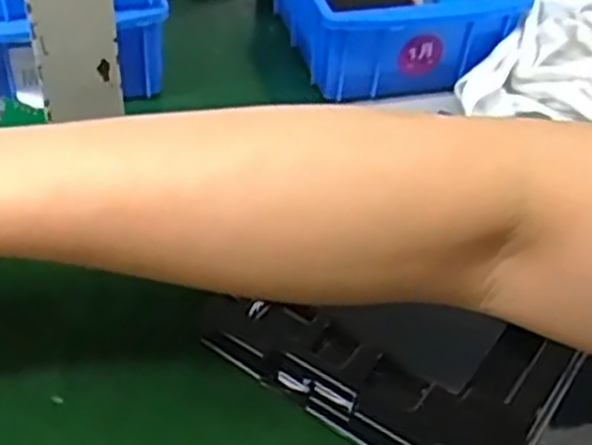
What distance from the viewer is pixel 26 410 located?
1.101ft

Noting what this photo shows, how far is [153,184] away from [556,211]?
0.132 m

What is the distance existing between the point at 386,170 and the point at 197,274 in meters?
0.079

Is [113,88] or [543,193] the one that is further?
[113,88]

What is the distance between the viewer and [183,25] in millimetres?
727

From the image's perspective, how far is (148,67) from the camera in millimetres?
504

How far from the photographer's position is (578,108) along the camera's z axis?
0.499 m

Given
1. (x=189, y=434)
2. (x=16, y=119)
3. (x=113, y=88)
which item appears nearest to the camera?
(x=189, y=434)

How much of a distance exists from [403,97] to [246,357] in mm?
235

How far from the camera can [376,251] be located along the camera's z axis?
11.12 inches

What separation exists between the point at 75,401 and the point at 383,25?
276 mm

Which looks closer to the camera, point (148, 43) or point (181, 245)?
point (181, 245)

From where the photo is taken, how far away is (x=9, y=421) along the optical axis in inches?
12.98

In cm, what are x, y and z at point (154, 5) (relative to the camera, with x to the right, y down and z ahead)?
(-8.3, -12.6, 47.4)

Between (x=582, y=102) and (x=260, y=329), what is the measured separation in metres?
0.258

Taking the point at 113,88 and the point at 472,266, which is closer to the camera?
the point at 472,266

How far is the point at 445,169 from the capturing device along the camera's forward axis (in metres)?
0.274

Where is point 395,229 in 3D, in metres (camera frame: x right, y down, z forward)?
(0.033, 0.002, 0.278)

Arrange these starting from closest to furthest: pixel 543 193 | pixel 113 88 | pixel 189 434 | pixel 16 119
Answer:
pixel 543 193, pixel 189 434, pixel 113 88, pixel 16 119

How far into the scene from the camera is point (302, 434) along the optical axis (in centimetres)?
34.1

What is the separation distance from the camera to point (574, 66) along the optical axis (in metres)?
0.507

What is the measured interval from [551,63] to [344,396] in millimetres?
271

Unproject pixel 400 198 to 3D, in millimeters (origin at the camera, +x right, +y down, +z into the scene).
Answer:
(34, -8, 273)
